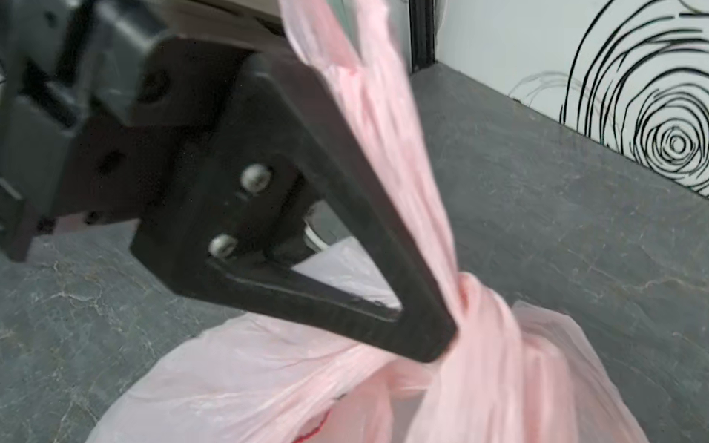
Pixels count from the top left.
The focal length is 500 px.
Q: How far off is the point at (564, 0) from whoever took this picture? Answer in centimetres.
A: Its depth is about 61.9cm.
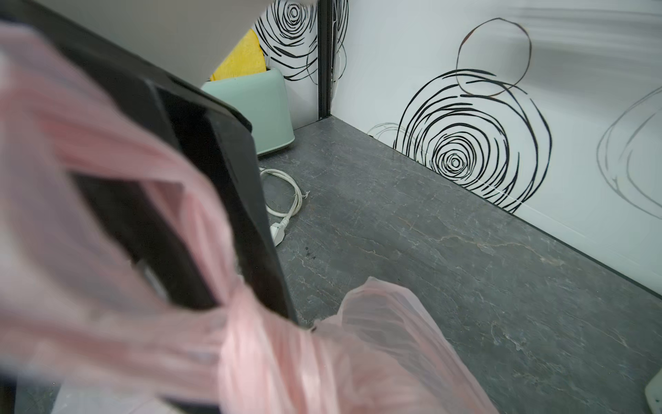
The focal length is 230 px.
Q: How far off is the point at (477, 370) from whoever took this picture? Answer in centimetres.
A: Its depth is about 26.9cm.
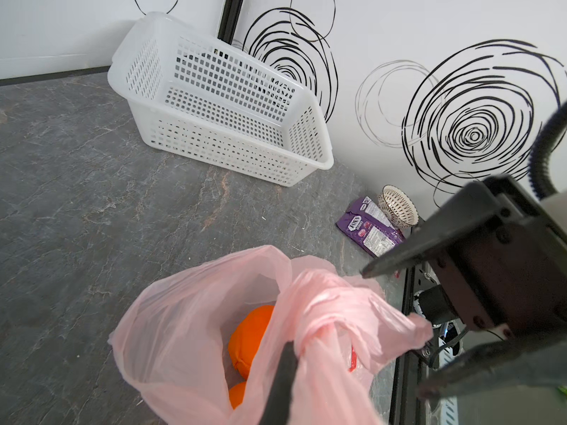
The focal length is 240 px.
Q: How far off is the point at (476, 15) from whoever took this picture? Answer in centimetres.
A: Its depth is about 44.8cm.
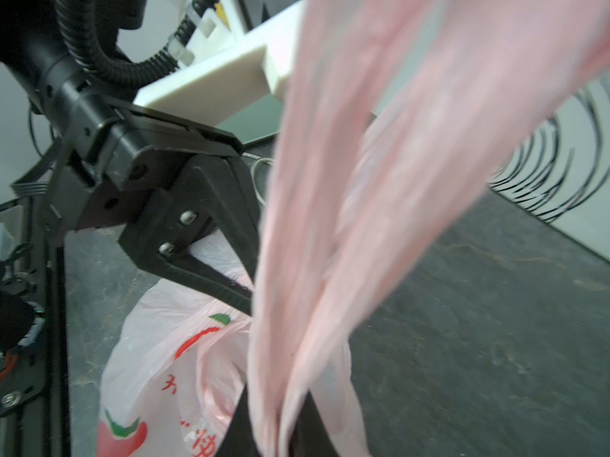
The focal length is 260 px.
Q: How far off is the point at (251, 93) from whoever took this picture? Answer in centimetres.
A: Its depth is about 11.3cm.
